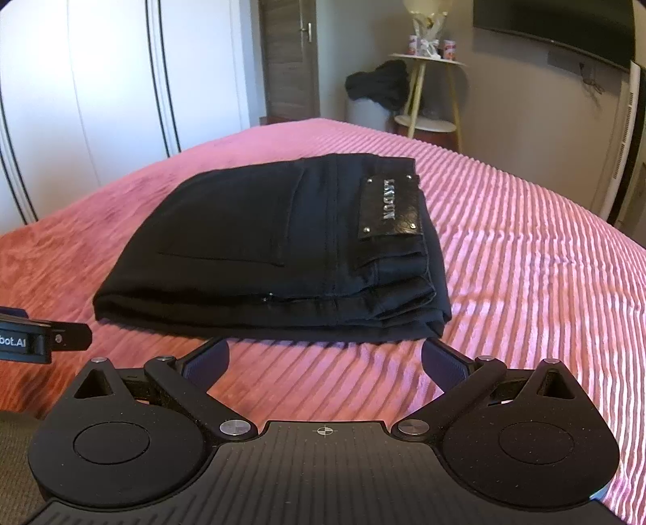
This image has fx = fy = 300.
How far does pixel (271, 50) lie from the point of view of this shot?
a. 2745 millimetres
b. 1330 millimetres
a

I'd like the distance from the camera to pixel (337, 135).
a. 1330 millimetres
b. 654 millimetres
b

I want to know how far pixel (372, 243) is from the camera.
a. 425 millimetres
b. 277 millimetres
b

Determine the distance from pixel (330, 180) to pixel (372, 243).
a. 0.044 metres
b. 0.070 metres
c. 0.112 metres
c

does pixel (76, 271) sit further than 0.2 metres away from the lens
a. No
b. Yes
b

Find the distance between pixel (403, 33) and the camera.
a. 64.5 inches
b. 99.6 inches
a

